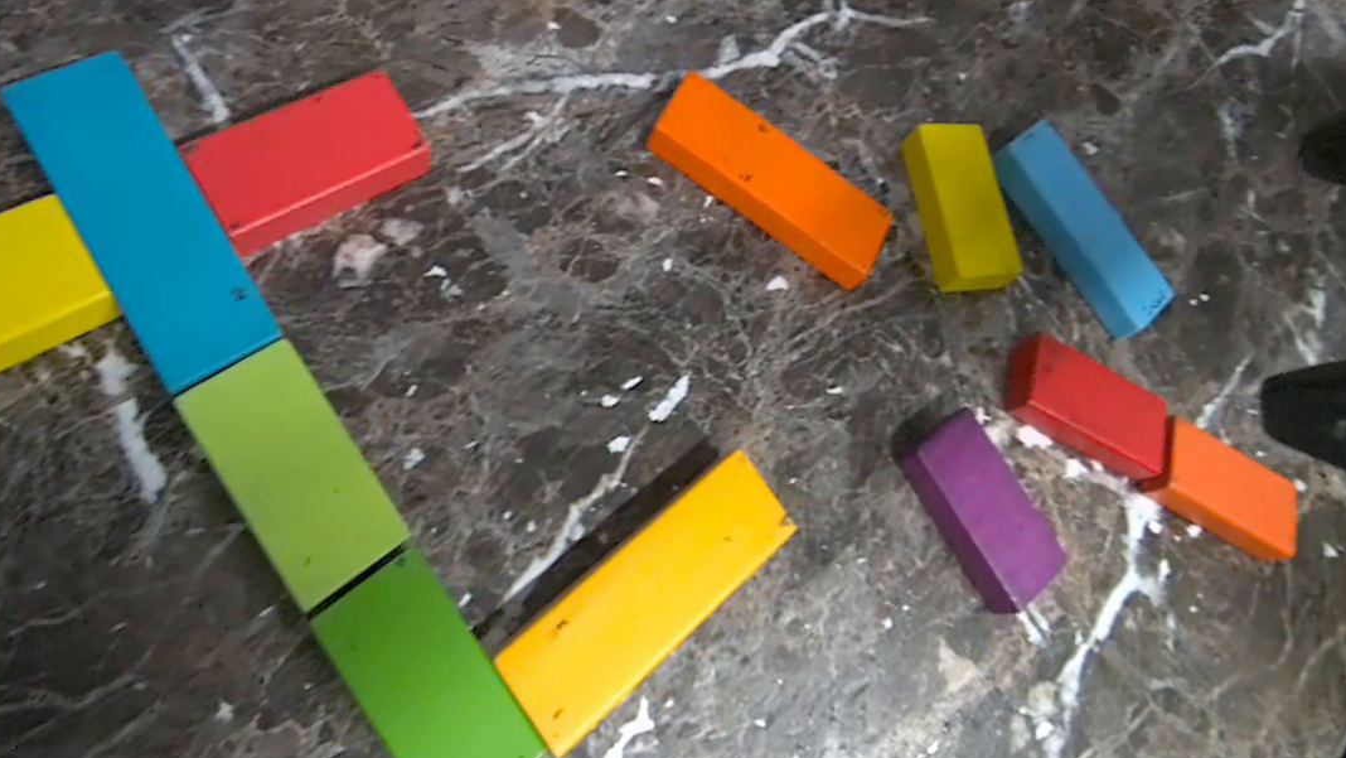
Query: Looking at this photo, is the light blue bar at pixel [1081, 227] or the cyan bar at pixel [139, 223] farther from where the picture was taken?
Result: the light blue bar
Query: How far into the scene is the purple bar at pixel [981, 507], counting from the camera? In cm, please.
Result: 28.3 centimetres
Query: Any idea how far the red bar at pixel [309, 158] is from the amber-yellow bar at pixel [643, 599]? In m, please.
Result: 0.150 metres
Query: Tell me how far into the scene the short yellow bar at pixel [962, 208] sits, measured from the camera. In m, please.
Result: 0.322 metres
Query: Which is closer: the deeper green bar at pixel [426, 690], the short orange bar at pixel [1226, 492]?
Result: the deeper green bar
